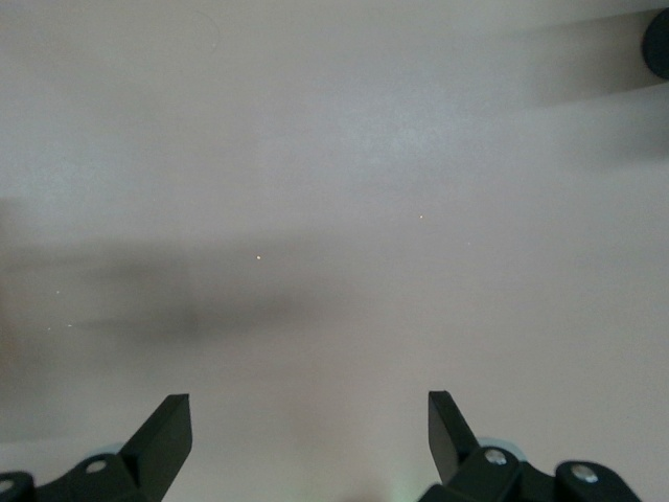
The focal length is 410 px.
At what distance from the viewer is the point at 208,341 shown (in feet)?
2.055

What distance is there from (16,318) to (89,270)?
0.145 metres

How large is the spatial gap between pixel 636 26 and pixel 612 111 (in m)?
0.110

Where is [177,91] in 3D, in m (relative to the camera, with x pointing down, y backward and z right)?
(-0.226, -0.563, -0.224)

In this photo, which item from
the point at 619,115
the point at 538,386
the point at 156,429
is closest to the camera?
the point at 156,429

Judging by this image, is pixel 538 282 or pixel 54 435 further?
pixel 54 435

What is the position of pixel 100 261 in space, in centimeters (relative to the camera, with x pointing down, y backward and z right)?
(1.4, -60.6, -35.7)

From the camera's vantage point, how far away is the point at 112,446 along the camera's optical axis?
0.657 m

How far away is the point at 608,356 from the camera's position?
2.048 ft

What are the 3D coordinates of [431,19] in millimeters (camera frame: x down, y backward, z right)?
(-316, -543, 127)

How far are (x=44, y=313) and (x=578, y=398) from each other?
849 millimetres

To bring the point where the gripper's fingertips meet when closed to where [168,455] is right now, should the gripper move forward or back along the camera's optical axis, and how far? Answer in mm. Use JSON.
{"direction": "back", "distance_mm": 30}

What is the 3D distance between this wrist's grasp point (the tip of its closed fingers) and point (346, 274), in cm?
44.4

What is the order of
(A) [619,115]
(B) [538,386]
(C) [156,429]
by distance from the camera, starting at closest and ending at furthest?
(C) [156,429], (A) [619,115], (B) [538,386]

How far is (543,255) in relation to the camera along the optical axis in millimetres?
598

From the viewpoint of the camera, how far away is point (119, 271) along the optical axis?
1.997ft

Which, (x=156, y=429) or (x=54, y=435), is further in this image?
(x=54, y=435)

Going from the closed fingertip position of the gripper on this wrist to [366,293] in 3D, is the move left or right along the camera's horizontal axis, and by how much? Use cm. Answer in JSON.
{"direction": "right", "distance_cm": 5.5}

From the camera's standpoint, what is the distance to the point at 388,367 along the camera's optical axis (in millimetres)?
631

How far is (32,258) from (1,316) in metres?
0.109

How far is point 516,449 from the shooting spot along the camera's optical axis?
2.136 ft

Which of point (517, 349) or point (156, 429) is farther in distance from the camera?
point (517, 349)

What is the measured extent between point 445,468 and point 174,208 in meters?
0.551

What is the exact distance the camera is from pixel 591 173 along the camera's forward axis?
1.888 feet

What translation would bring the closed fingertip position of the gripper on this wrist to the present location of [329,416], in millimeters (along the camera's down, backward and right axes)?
(203, -483, -1)

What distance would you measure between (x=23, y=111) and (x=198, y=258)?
1.043 ft

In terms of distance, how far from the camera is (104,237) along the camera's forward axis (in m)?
0.600
